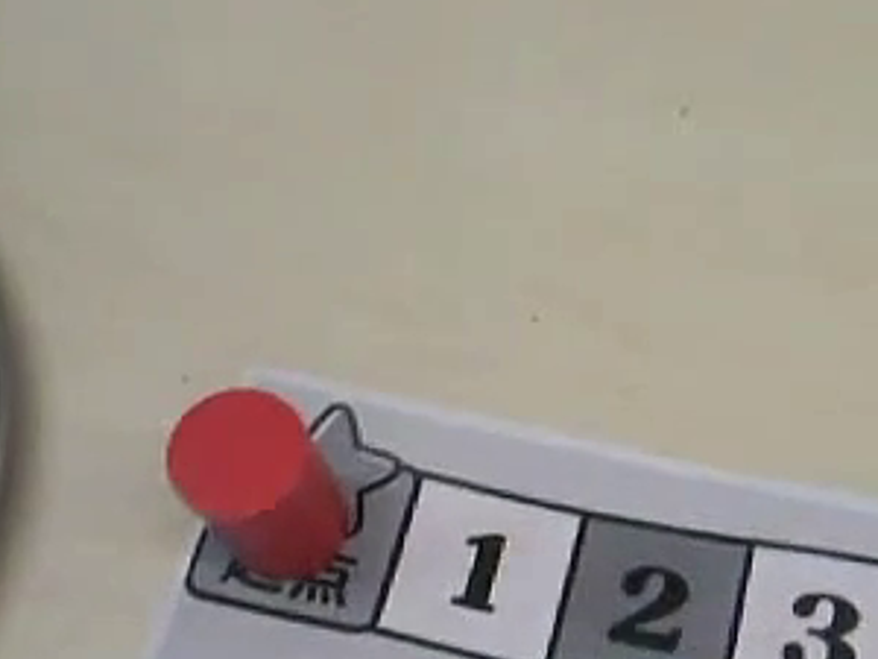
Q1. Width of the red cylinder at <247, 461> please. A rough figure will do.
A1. about 3 cm

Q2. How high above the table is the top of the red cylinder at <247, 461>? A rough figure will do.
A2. about 5 cm

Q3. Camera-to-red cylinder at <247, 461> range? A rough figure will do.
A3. about 34 cm

